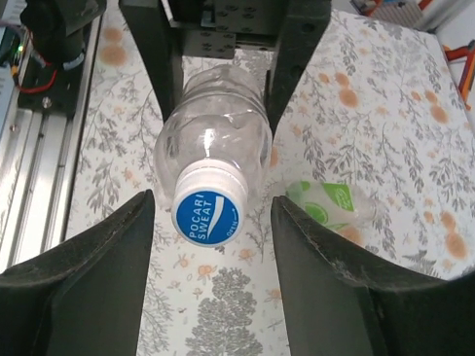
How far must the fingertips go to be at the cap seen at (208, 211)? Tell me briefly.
The cap seen at (208, 211) sits 0.4 cm from the gripper's fingertips.
